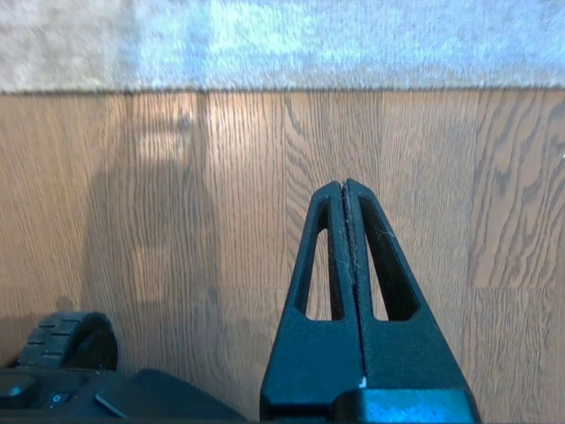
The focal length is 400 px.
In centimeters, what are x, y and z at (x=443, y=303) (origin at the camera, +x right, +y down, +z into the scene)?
(22.4, 12.7, 54.0)

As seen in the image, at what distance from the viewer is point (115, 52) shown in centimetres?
51.7

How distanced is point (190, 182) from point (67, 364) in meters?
0.260

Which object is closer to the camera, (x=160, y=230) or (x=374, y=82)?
(x=374, y=82)

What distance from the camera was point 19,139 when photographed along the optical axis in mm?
563

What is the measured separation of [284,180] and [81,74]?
0.291 metres

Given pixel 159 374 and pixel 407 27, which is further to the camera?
pixel 159 374

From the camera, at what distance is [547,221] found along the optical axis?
51.0 centimetres

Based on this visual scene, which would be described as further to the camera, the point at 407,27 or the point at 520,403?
the point at 520,403

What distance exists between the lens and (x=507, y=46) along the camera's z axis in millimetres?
473

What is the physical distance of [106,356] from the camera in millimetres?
560

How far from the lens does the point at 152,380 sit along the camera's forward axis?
54.8 centimetres

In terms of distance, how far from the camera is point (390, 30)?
1.582 ft

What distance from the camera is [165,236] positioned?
0.568 m

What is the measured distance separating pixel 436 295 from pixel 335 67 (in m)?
0.333

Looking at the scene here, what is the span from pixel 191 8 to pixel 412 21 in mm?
272

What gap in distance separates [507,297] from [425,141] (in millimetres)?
245

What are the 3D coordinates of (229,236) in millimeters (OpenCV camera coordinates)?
(-72, 34, 558)

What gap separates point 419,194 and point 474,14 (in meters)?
0.230

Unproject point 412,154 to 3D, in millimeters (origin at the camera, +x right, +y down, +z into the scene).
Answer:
(170, -74, 512)

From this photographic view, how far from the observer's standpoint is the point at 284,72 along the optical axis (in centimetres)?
50.4
